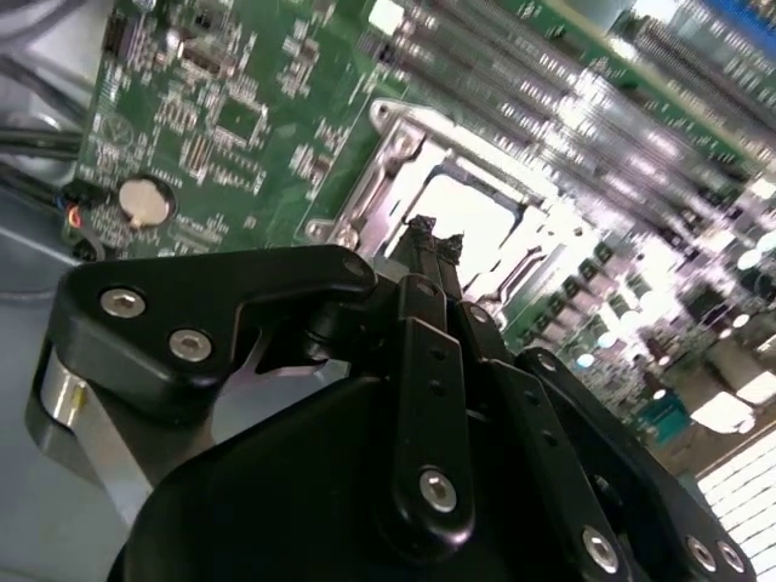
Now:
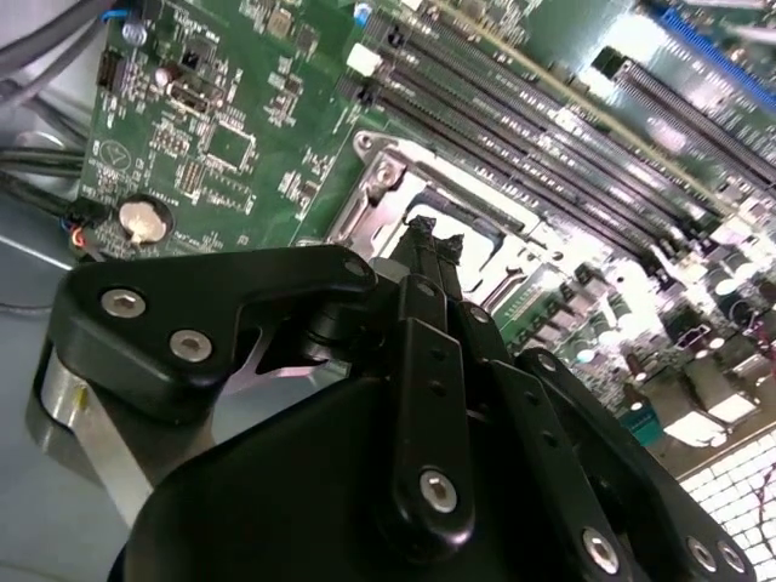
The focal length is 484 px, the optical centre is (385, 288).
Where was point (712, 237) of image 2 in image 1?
[736, 203]
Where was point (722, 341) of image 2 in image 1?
[746, 318]
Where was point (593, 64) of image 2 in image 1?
[613, 26]
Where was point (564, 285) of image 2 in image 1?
[584, 264]
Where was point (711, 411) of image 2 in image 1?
[739, 393]
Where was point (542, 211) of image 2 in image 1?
[562, 184]
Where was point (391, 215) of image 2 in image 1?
[408, 188]
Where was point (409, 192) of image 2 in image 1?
[427, 163]
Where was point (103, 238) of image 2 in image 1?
[99, 224]
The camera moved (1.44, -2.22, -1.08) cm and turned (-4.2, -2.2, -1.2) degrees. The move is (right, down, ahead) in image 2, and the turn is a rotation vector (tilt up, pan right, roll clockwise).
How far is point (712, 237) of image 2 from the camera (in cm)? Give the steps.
Same point in image 1: (736, 203)
Lens distortion: small
Corrected for the turn = (736, 203) rotated by (4.2, 2.2, 1.2) degrees = (773, 171)
Disparity in y = 171 - 237 = -66 px
Pixels from centre = 171 - 288 = -117 px
Depth = (focal length × move down - pixels from centre × move ahead) / disparity = (484 × (-2.22) - (-117) × (-1.08)) / (-66) = (-1074.48 - 126.36) / (-66) = -1200.84 / (-66) = 18.2 cm
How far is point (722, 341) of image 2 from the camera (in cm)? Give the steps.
Same point in image 1: (746, 318)
Lens distortion: small
Corrected for the turn = (746, 318) rotated by (4.2, 2.2, 1.2) degrees = (774, 291)
Disparity in x = 774 - 722 = 52 px
Pixels from centre = 774 - 385 = 389 px
Depth = (focal length × move right - pixels from centre × move ahead) / disparity = (484 × 1.44 - 389 × (-1.08)) / 52 = (696.96 - (-420.12)) / 52 = 1117.08 / 52 = 21.5 cm
